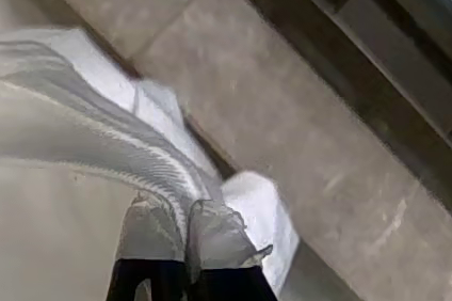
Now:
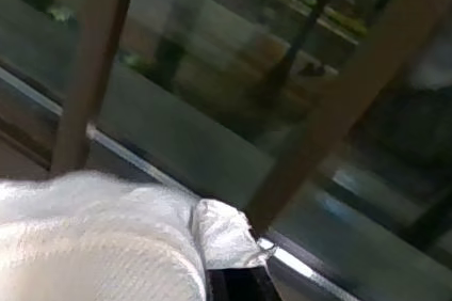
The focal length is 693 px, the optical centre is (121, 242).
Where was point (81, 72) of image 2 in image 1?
out of view
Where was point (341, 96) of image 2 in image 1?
out of view
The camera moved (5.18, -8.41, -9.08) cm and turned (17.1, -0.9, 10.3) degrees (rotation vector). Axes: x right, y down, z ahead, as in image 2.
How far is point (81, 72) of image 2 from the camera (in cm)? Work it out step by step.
Same point in image 1: out of view, so can't triangulate
Depth by eye ~ 41.1 cm
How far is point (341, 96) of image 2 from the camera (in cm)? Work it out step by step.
Same point in image 1: out of view, so can't triangulate
Depth by eye ~ 31.3 cm
